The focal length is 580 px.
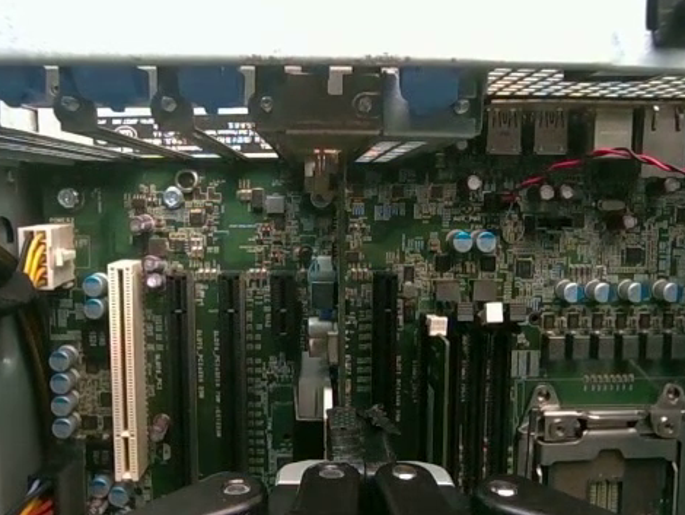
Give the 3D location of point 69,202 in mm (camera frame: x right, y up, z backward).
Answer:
(-108, 22, -224)

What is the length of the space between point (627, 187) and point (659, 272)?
0.038 metres

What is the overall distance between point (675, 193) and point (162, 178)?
20.9 cm

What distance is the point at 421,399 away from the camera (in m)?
0.238

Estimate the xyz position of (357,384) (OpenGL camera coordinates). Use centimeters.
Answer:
(0.6, -5.2, -23.7)

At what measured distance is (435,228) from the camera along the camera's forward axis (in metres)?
0.233

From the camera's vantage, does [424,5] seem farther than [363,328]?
No

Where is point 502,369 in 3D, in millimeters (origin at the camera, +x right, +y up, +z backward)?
(66, -46, -238)

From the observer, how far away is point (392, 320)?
0.762 feet

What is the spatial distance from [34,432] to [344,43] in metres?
0.217

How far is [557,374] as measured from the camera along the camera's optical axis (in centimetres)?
24.2

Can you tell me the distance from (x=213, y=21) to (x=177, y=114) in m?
0.044

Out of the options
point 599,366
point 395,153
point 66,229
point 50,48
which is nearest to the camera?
point 50,48

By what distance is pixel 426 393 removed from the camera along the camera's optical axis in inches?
9.26

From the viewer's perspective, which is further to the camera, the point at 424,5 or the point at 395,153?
the point at 395,153

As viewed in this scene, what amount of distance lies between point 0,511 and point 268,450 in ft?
0.329

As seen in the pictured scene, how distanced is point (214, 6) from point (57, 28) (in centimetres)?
2.2

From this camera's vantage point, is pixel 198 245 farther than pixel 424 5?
Yes

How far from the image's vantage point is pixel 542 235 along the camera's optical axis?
236mm

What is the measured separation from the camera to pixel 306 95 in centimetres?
11.6

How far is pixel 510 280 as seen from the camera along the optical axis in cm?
23.7

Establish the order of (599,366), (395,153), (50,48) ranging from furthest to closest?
(599,366)
(395,153)
(50,48)

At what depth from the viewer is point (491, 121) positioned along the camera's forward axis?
0.215 m
